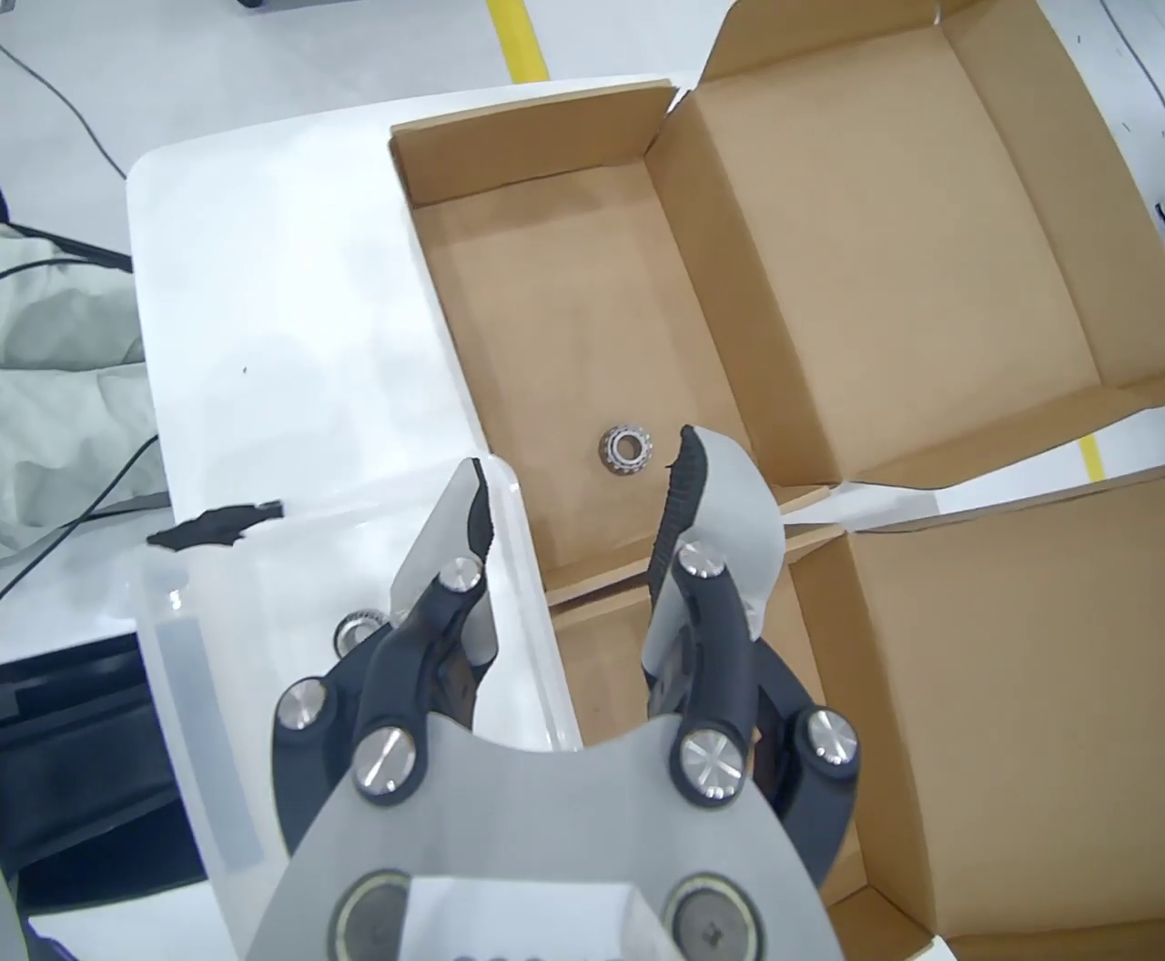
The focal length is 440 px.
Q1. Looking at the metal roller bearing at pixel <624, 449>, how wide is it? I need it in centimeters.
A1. Approximately 3.8 cm

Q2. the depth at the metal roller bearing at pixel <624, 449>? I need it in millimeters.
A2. Approximately 327 mm

